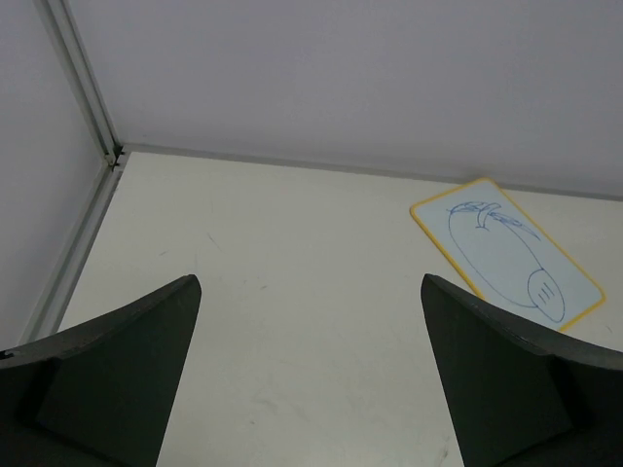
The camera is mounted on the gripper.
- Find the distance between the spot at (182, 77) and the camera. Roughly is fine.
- approx. 60 cm
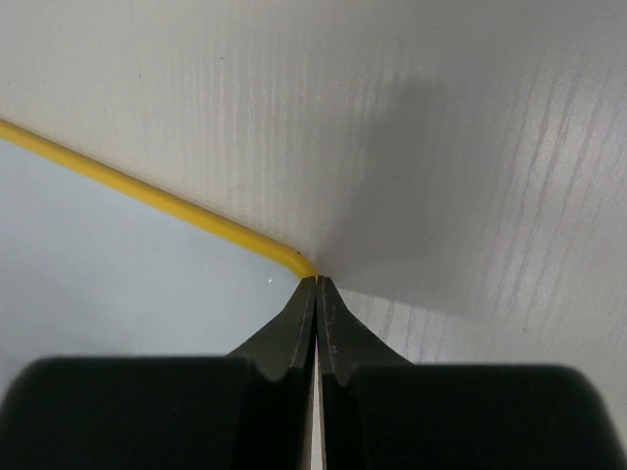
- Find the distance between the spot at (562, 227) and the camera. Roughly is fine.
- approx. 12 cm
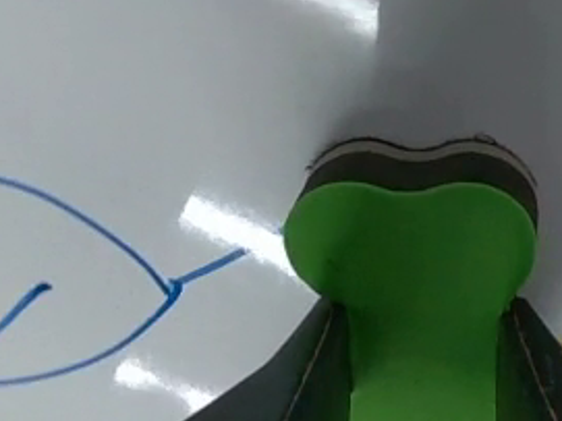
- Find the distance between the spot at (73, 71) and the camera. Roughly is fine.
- approx. 15 cm
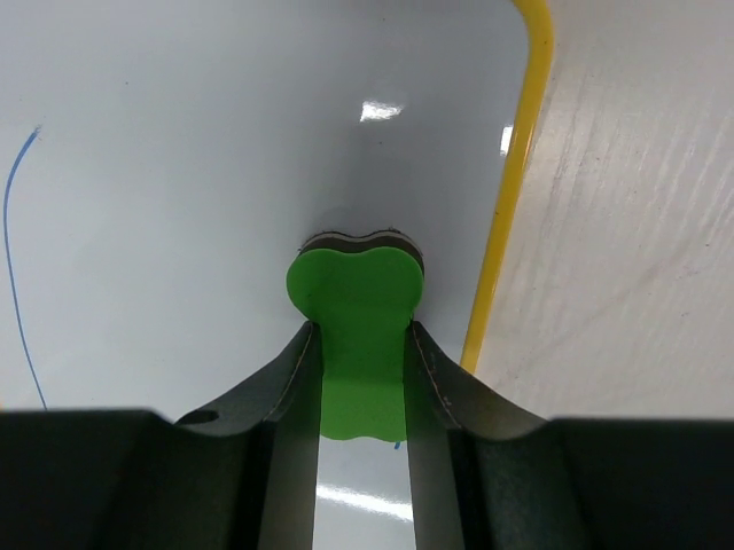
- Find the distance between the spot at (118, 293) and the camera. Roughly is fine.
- approx. 17 cm
